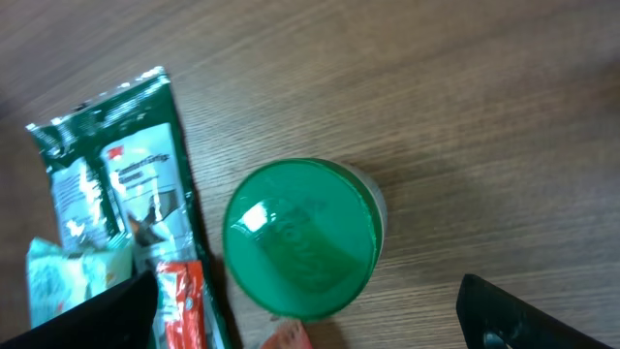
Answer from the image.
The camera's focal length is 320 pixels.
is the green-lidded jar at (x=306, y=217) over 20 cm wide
nope
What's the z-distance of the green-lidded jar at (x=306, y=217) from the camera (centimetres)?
12.2
